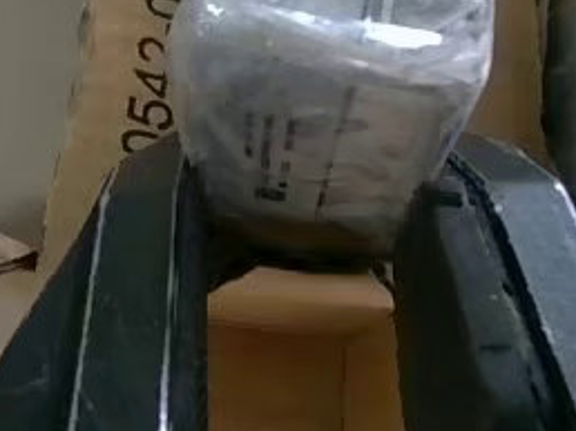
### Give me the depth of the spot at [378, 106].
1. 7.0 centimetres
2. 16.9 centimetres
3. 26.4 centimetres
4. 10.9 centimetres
1

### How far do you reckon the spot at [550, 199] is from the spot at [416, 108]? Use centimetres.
1.7 centimetres

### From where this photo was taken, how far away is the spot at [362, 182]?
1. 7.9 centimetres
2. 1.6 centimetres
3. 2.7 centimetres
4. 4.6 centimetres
1

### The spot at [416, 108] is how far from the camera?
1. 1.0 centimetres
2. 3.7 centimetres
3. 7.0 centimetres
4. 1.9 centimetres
3

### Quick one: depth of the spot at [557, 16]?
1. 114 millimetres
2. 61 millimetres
1

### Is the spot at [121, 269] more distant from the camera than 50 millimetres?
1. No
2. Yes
2

